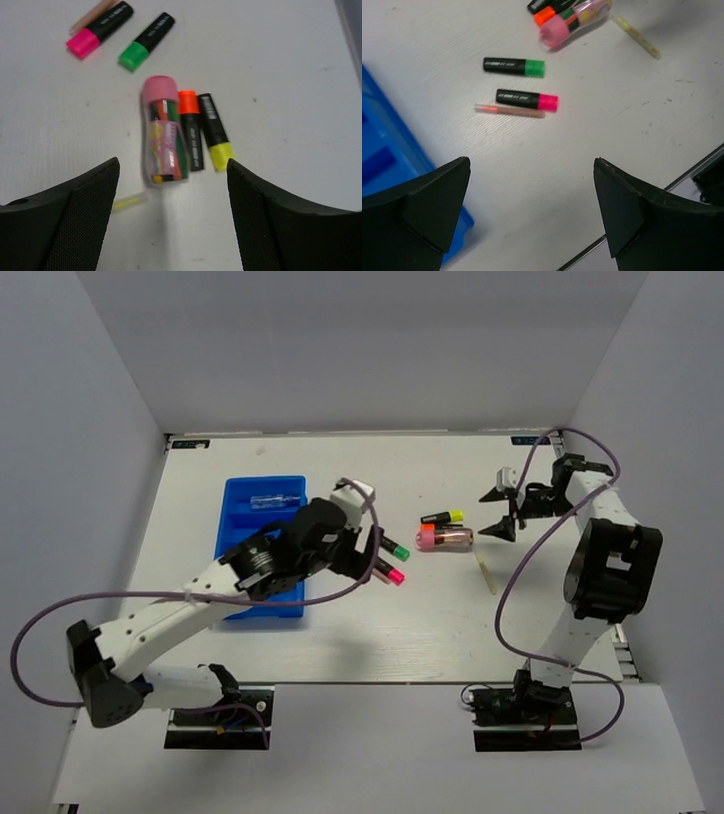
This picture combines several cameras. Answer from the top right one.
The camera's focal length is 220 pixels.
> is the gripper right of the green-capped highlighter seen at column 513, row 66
Yes
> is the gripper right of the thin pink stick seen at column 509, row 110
Yes
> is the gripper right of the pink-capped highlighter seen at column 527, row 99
Yes
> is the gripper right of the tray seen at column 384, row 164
Yes
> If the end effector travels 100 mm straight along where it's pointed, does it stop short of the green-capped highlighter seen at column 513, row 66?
Yes
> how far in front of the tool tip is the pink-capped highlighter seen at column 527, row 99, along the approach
20.1 cm
